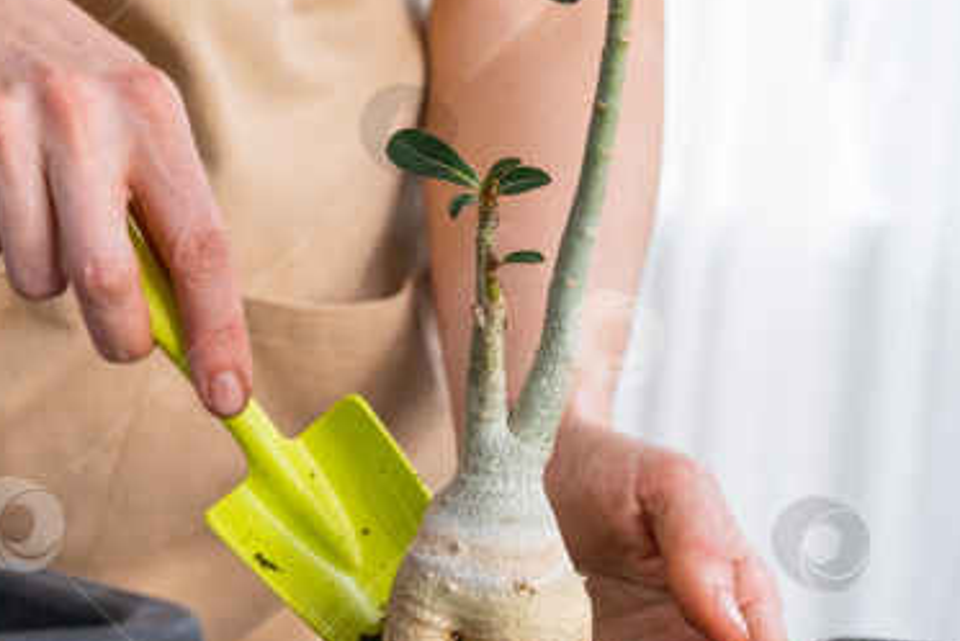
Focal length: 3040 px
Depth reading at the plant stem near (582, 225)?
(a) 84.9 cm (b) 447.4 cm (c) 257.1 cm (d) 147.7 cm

(a)

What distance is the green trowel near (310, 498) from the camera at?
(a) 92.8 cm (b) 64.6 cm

(a)

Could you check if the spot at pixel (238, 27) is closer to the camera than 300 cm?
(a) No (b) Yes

(b)

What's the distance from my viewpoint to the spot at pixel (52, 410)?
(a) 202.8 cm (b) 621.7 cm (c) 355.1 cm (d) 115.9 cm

(d)

